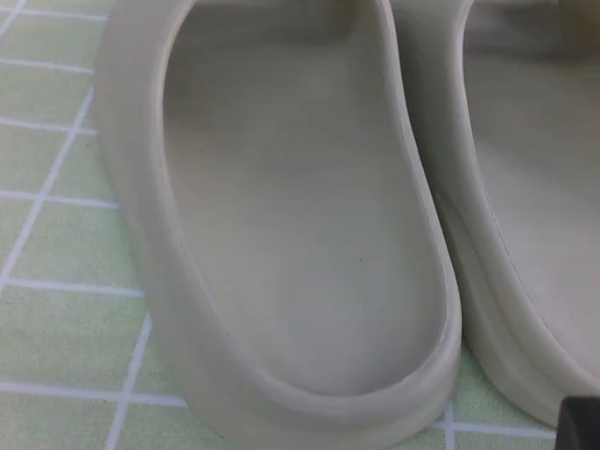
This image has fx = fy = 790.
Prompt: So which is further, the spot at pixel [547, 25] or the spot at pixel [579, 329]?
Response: The spot at pixel [547, 25] is more distant.

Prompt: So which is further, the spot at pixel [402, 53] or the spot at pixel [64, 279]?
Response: The spot at pixel [402, 53] is more distant.

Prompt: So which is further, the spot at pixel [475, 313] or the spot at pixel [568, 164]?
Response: The spot at pixel [568, 164] is more distant.

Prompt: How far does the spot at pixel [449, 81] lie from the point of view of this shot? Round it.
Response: 27cm or so.

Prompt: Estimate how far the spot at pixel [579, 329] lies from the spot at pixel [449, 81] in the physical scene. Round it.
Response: 9cm

